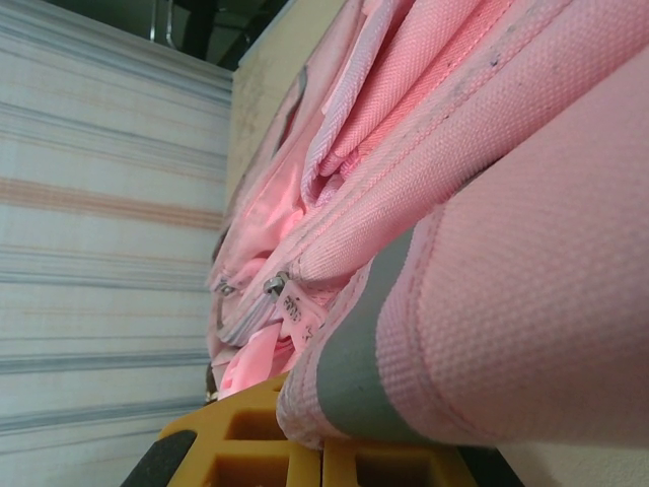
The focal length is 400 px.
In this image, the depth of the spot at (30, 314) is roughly 486 millimetres.
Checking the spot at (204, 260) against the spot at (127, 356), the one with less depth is the spot at (127, 356).
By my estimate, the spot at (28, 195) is 499 millimetres from the camera.
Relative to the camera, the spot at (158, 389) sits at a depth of 559 millimetres.
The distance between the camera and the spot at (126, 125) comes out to 583 millimetres.
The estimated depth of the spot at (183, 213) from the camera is 626 millimetres.
